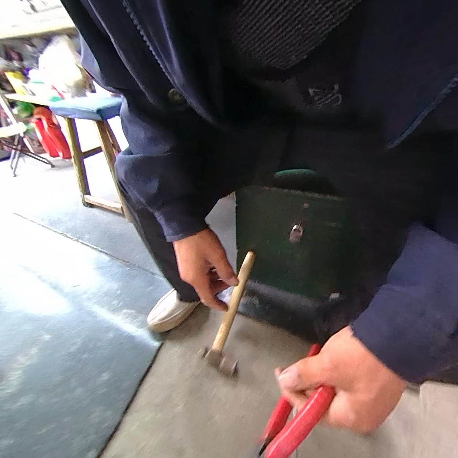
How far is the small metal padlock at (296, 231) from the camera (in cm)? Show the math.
Endpoints: (299, 222), (294, 243)
True span ≈ 5.6 cm
Span in the image = √((299 − 294)² + (243 − 222)²) = 22 px
Focal length ≈ 200 px
Distance = focal length × true span ÷ span in the image = 200 × 5.6 ÷ 22 = 50.9 cm
